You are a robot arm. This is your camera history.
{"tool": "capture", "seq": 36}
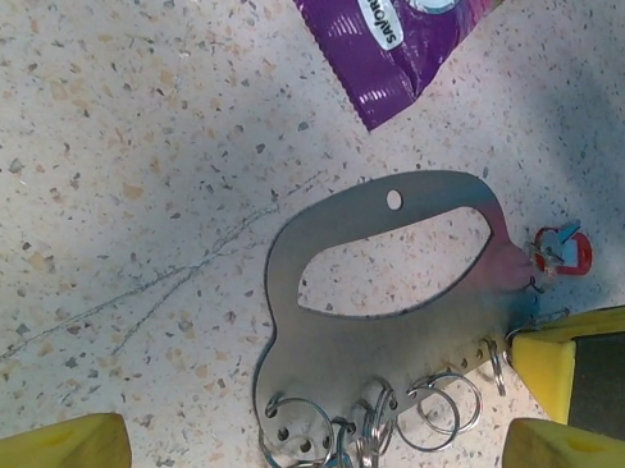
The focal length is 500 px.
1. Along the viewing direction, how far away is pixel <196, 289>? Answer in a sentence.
The depth is 143 mm.
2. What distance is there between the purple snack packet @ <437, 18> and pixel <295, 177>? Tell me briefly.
About 77 mm, straight-line.
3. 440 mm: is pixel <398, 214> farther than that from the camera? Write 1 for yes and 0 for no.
0
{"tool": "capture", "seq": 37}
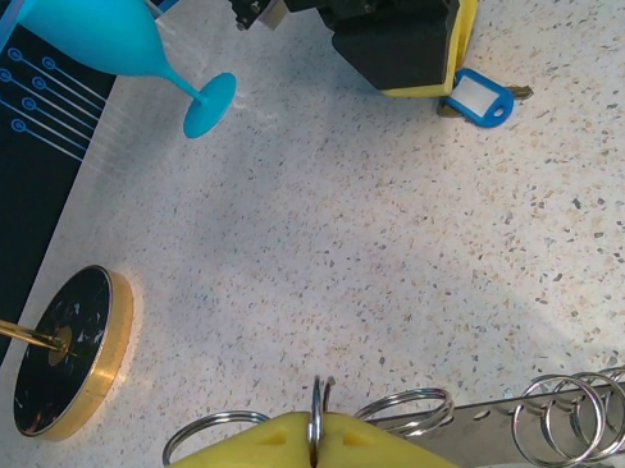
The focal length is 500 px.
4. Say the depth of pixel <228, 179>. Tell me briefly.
Somewhere near 409 mm.
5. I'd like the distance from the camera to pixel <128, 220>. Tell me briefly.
Maybe 500 mm.
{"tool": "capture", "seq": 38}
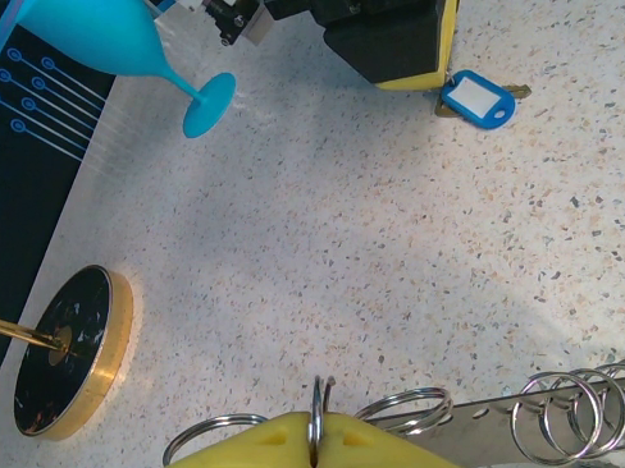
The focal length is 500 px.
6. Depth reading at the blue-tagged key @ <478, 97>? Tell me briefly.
Depth: 266 mm.
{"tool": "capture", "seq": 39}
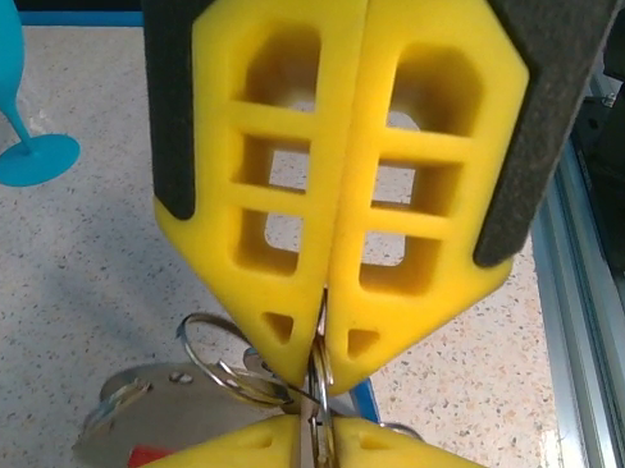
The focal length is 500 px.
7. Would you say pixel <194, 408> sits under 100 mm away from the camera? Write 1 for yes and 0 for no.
0
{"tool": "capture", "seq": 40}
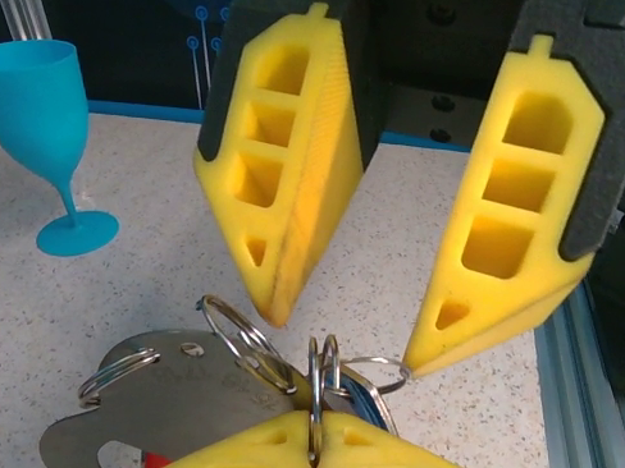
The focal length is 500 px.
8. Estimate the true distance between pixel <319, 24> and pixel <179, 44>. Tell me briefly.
Just about 680 mm.
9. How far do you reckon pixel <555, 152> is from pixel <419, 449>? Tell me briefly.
Best guess: 59 mm.
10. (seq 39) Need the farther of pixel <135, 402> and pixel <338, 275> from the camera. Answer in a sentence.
It would be pixel <135, 402>.
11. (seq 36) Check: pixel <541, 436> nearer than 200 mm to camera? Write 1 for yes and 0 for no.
1
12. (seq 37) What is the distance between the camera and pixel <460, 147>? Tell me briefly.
266 mm, roughly.
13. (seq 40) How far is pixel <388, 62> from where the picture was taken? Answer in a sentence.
I'd say 137 mm.
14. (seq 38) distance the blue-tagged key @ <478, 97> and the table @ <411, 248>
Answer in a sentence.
They're about 88 mm apart.
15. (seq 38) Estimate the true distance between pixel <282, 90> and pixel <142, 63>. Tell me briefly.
approx 125 mm
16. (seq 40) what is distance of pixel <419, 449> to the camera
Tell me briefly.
Estimated at 76 mm.
